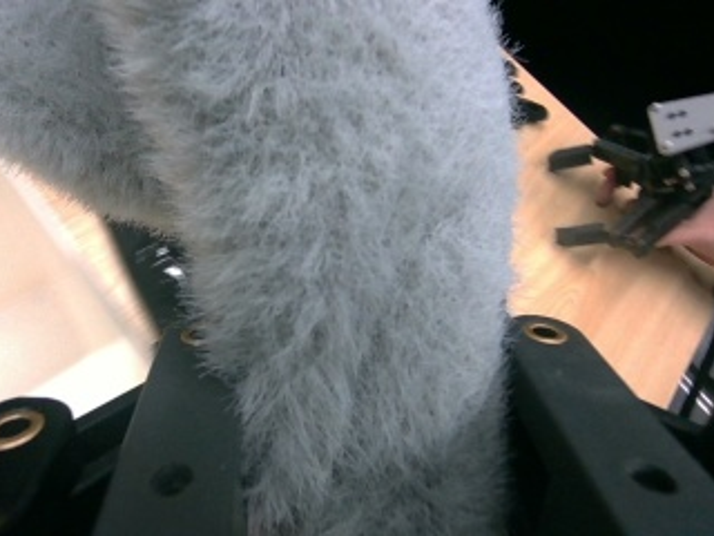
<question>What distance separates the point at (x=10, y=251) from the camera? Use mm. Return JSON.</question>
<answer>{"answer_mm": 236}</answer>
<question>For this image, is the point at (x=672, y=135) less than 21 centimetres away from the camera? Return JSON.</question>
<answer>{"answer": false}</answer>
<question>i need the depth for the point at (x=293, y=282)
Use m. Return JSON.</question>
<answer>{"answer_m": 0.063}</answer>
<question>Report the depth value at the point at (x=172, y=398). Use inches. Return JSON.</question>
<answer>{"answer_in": 2.5}</answer>
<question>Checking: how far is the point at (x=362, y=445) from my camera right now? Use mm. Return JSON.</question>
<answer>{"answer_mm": 65}</answer>
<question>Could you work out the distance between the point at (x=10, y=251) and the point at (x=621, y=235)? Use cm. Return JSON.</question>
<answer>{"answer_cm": 46.9}</answer>
